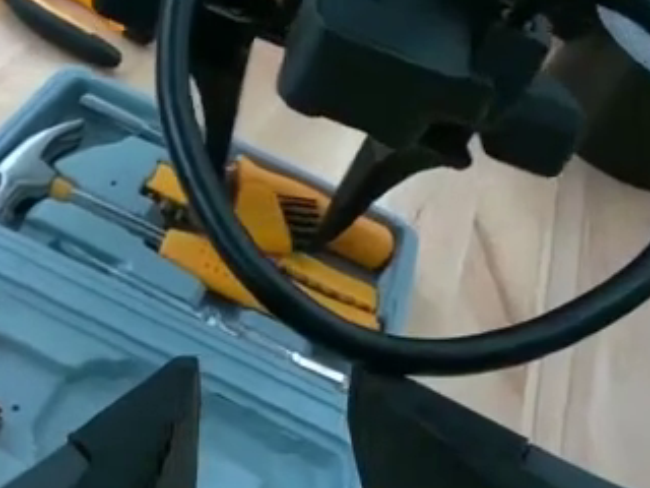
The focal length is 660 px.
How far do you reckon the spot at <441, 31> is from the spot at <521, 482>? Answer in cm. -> 15.5 cm.
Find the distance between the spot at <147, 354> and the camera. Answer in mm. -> 248 mm.
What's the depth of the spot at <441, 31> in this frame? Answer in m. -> 0.197 m.
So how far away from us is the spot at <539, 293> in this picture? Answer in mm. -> 396 mm.
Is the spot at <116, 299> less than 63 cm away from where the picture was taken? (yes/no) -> Yes.
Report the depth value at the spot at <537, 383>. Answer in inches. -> 13.8 in.
